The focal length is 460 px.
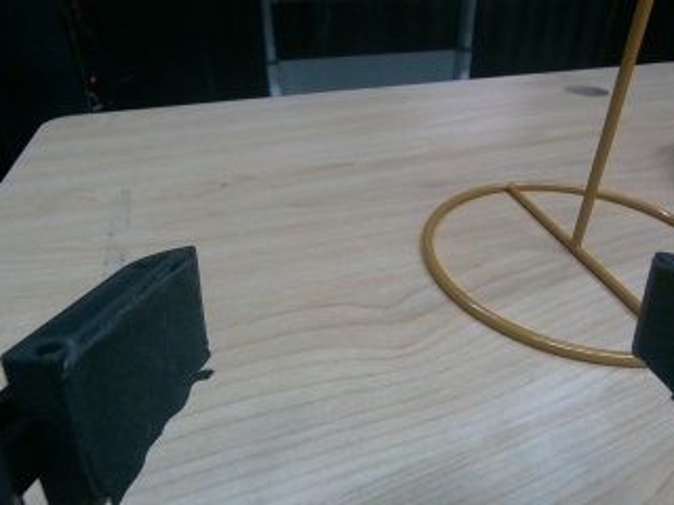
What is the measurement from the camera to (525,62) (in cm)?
228.0

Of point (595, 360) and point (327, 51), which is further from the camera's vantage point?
point (327, 51)

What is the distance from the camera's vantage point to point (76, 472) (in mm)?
62

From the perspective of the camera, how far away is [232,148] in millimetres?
378

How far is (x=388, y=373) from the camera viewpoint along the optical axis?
17.4cm

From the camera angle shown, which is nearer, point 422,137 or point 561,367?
point 561,367

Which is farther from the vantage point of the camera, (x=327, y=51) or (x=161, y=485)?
(x=327, y=51)

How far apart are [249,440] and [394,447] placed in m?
0.05

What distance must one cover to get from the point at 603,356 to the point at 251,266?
0.544 feet

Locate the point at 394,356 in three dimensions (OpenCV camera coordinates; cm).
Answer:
(2.3, 4.2, 18.1)

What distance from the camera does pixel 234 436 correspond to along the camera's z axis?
0.511ft

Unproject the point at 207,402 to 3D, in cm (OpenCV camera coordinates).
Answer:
(-4.6, 5.4, 16.9)

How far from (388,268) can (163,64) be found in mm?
1653

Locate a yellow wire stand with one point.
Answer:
[609,125]

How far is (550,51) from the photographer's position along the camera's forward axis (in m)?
2.27

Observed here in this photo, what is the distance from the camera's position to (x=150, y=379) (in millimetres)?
75

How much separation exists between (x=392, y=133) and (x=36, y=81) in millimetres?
1112

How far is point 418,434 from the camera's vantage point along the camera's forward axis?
0.15 meters
